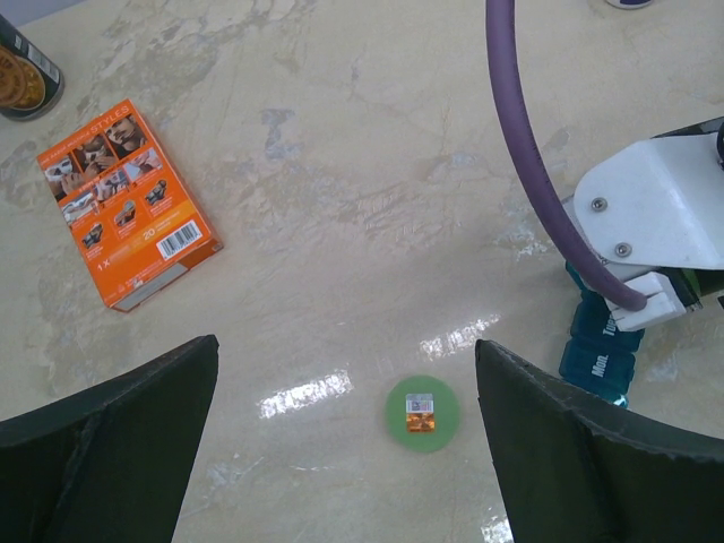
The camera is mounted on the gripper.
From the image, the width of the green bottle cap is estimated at 5.0 centimeters.
